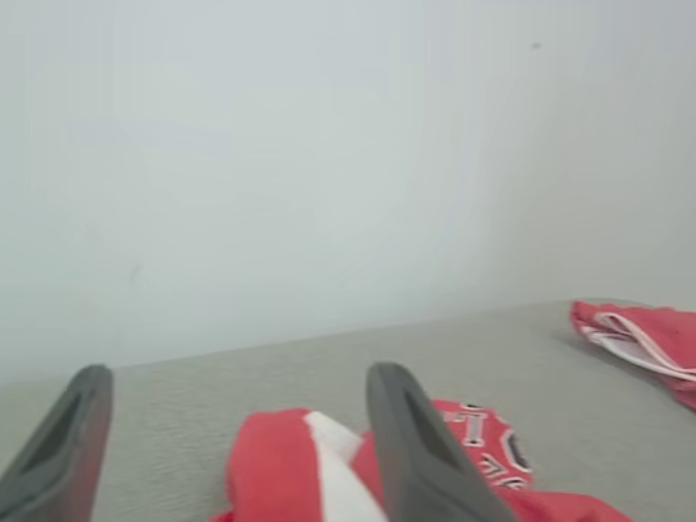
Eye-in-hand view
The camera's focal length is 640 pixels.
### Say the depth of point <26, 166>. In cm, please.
approximately 42.0 centimeters

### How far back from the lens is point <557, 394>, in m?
approximately 0.438 meters

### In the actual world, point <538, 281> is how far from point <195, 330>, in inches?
approximately 15.5 inches

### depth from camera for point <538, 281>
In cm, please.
approximately 73.8 centimeters

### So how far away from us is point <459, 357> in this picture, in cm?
approximately 46.8 centimeters

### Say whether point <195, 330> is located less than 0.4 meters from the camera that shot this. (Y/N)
N

